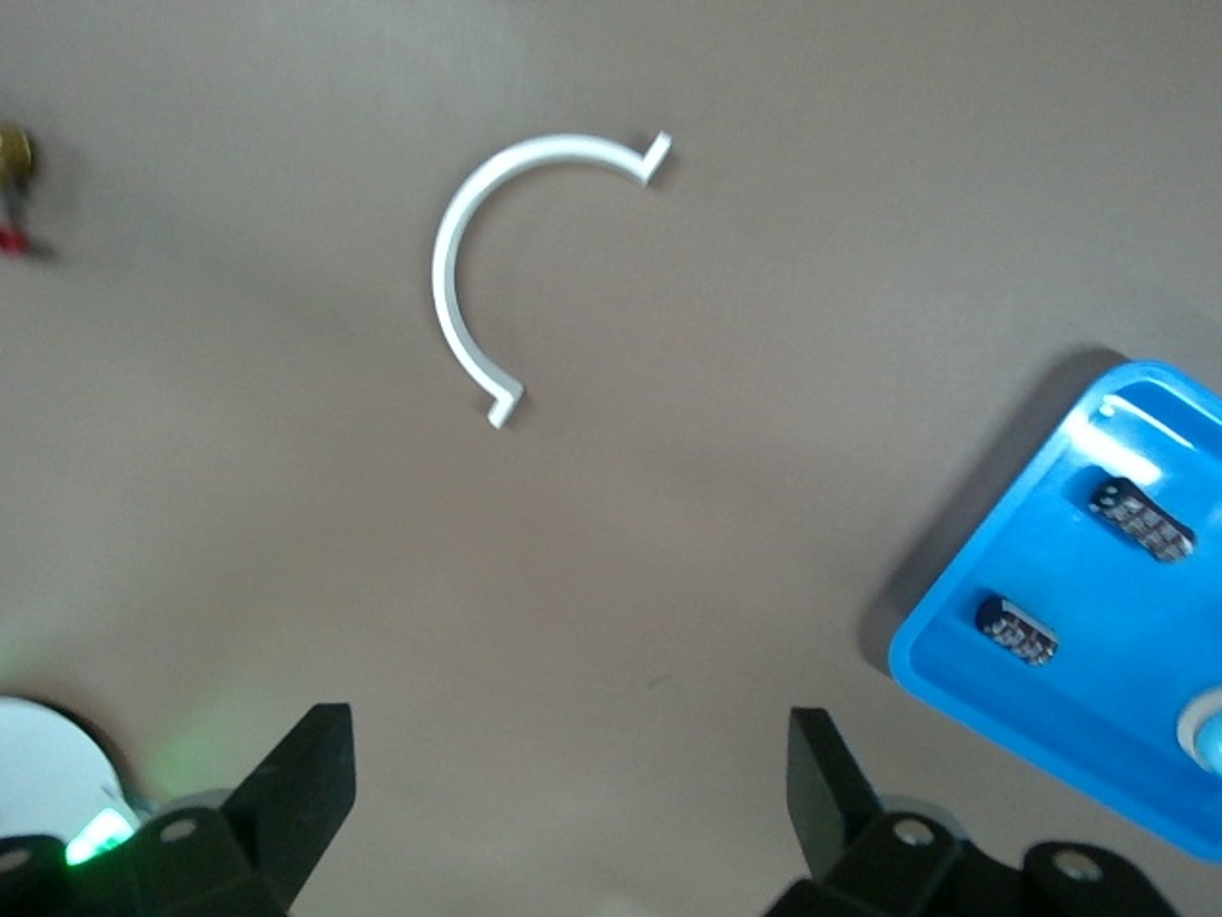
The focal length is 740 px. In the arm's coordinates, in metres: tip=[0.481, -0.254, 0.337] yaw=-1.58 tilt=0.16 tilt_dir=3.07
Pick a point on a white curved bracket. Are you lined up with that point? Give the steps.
White curved bracket: pixel (558, 148)
Spot straight below the gripper: (606, 433)
Error right in the picture ≈ -0.024 m
Error up in the picture ≈ 0.175 m
Picture right, in the arm's axes = (cos(yaw), sin(yaw)) = (cos(-1.58), sin(-1.58)) = (-0.009, -1.000)
Picture up, in the arm's axes = (-sin(yaw), cos(yaw)) = (1.000, -0.009)
Move = error right · picture right + error up · picture up = -0.024 · (-0.009, -1.000) + 0.175 · (1.000, -0.009) = (0.175, 0.022) m
Goal = tip + move = (0.481, -0.254) + (0.175, 0.022) = (0.656, -0.232) m
Length of the move = √(0.175² + 0.022²) = 0.176 m
Lined up (within 0.02 m)? 0.176 ≥ 0.02, so no
